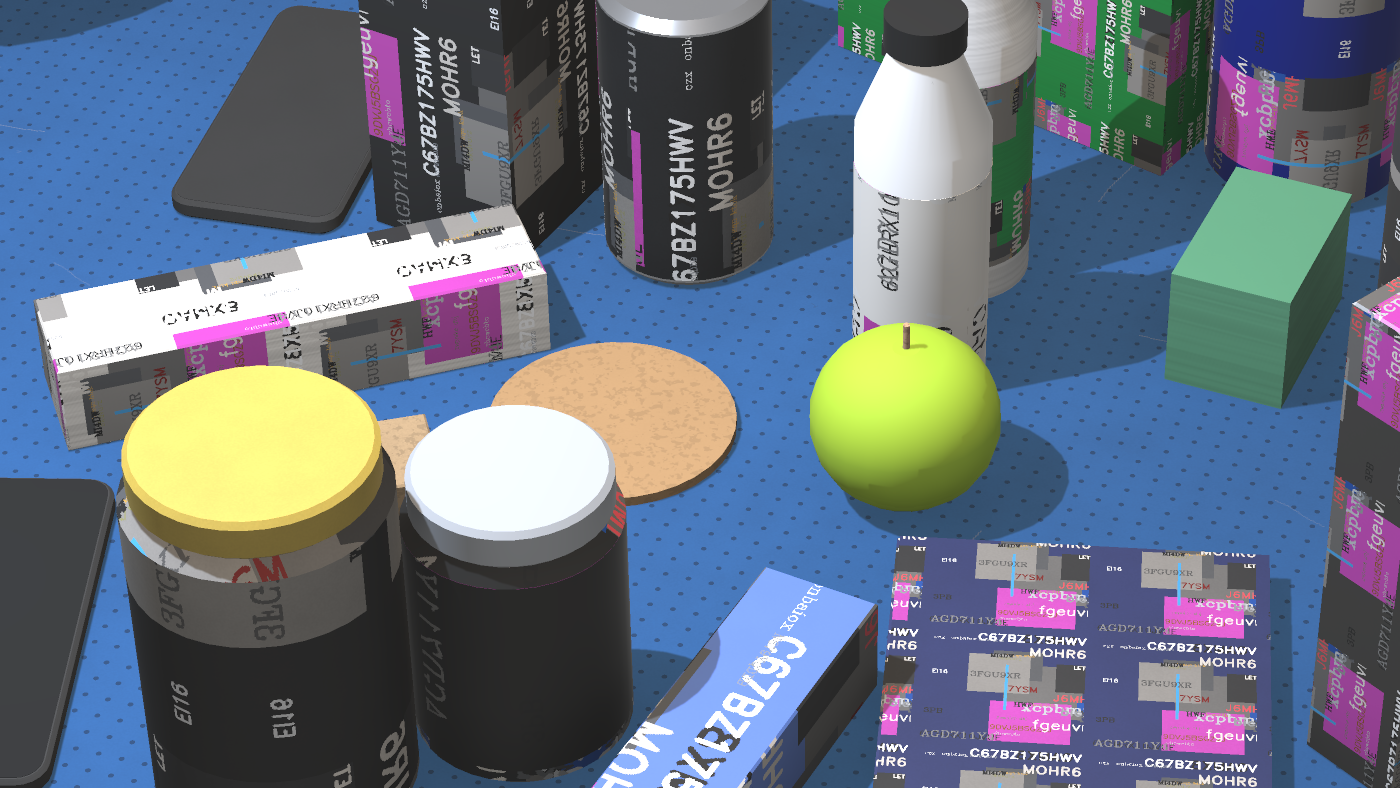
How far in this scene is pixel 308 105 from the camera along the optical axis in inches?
65.26

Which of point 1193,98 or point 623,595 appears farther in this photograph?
point 1193,98

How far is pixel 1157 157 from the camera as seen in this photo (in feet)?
5.304

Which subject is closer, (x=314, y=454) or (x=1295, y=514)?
(x=314, y=454)

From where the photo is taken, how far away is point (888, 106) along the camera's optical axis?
1.442 meters

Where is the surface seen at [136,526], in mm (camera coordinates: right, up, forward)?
(-176, -41, 1264)

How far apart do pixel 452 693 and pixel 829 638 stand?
12.7 centimetres

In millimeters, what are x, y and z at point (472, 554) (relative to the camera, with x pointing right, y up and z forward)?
(-72, -51, 1293)

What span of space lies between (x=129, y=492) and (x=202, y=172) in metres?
0.382

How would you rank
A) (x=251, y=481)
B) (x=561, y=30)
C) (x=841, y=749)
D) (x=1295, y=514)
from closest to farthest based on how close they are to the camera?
(x=251, y=481)
(x=841, y=749)
(x=1295, y=514)
(x=561, y=30)

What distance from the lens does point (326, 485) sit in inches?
49.30

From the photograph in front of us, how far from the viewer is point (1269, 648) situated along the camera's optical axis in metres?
1.385

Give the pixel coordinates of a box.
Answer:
[299,317]

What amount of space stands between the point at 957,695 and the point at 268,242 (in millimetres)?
380

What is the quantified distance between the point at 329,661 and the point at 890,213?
0.300m

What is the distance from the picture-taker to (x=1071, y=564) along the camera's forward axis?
1.421 m

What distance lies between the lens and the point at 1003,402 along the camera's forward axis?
1.511 m

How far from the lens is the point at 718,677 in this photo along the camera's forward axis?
1.339 metres
